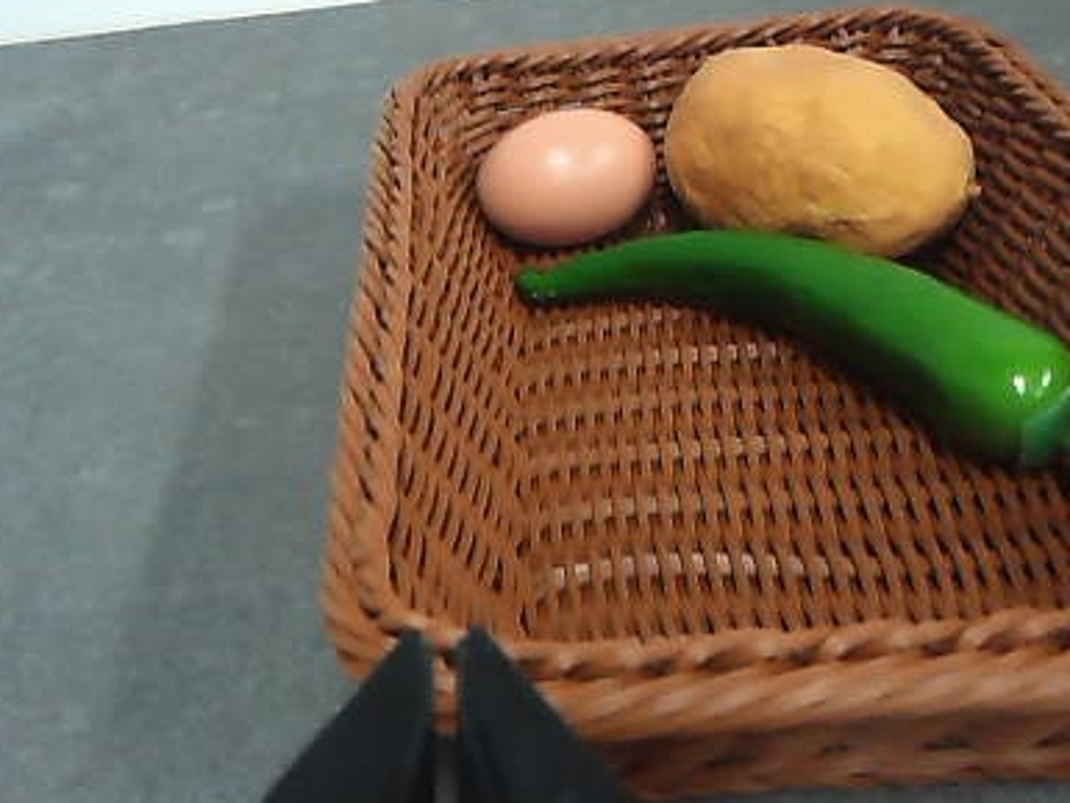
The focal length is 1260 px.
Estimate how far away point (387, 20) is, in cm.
67.7
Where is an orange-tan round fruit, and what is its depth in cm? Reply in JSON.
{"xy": [818, 148], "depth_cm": 35.6}
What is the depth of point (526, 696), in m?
0.106
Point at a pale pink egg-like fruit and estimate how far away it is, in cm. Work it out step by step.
Location: (565, 176)
Opposite edges: (476, 179), (654, 179)
Size in the image = 654 - 476 = 178 px
Actual size ≈ 5.7 cm
Distance from the camera = focal length * actual size / size in the image = 1260 * 5.7 / 178 = 40.3 cm
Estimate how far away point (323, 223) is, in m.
0.474
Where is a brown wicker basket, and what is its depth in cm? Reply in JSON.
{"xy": [454, 504], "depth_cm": 27.1}
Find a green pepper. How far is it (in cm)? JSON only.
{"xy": [843, 326], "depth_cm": 32.2}
